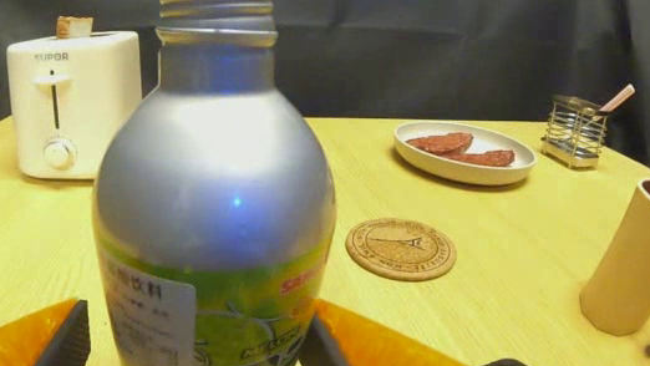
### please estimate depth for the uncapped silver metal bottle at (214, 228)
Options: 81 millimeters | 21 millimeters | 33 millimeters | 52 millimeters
81 millimeters

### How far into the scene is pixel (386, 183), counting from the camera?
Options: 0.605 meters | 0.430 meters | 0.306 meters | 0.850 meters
0.430 meters

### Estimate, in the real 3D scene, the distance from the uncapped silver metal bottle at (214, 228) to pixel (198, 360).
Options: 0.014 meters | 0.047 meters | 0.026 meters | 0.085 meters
0.047 meters

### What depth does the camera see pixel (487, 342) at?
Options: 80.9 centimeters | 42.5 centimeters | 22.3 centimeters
22.3 centimeters

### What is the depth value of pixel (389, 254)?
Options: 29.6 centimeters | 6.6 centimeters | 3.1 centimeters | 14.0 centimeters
29.6 centimeters

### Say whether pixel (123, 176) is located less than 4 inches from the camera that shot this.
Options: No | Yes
Yes

